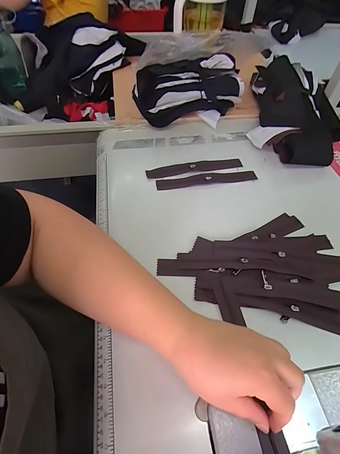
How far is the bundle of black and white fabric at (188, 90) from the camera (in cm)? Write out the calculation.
Edge pixels: (134, 101), (242, 81)
Physical size ≈ 24.4 cm
Size in pixels = √((242 − 134)² + (101 − 81)²) = 110 px
Focal length ≈ 250 px
Depth = focal length × physical size ÷ size in pixels = 250 × 24.4 ÷ 110 = 55.5 cm
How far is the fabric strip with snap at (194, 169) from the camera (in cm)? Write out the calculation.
Edge pixels: (145, 174), (240, 161)
Physical size ≈ 18.4 cm
Size in pixels = √((240 − 145)² + (174 − 161)²) = 96 px
Depth = focal length × physical size ÷ size in pixels = 250 × 18.4 ÷ 96 = 47.9 cm
